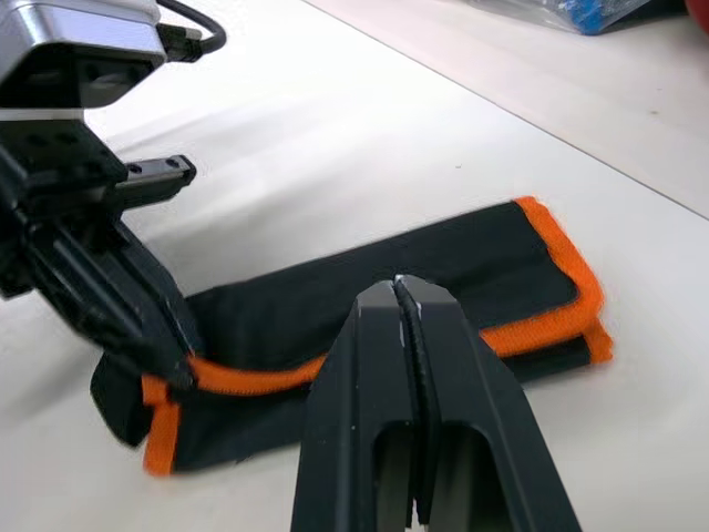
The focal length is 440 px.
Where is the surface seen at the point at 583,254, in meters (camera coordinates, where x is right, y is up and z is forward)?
(0.102, 0.004, 0.194)

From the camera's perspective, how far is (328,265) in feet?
0.655

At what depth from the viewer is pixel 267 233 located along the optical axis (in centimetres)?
23.4

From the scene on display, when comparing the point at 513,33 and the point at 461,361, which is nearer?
the point at 461,361

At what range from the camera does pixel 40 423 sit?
17.4 centimetres

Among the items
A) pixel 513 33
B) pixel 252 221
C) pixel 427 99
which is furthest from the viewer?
pixel 513 33

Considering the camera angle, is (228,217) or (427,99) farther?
(427,99)

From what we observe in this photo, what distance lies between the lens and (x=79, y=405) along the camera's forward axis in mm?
178

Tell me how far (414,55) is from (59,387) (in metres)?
0.331

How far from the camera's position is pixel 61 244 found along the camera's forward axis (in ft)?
0.467

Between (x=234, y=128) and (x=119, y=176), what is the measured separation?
167 mm

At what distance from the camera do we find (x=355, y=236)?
22.4 cm

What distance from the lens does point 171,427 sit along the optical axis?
6.02 inches

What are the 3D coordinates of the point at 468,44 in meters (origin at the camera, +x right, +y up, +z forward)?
(0.093, 0.181, 0.359)

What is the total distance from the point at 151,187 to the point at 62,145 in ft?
0.136

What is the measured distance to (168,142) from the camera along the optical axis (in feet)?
1.016

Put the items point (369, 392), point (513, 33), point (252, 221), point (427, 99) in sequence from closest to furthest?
point (369, 392) → point (252, 221) → point (427, 99) → point (513, 33)

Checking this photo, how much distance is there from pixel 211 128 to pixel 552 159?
0.231 m

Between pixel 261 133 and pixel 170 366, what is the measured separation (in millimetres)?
203

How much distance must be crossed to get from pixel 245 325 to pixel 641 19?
40.6 centimetres

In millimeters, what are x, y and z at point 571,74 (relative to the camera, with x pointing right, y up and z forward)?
(153, 134, 307)

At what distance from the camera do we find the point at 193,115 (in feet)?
1.083
